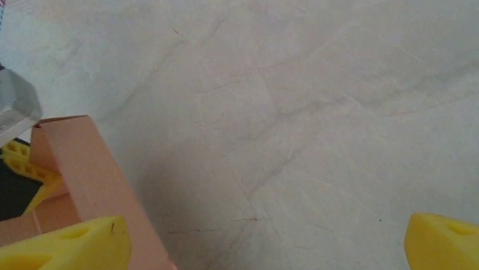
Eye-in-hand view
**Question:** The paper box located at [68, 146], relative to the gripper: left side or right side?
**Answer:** left

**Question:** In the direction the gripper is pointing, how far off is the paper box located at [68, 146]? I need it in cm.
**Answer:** 14.2

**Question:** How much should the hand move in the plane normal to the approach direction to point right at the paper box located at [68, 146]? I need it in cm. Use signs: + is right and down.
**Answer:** (-14.6, 6.5)

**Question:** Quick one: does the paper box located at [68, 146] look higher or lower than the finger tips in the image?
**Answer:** higher

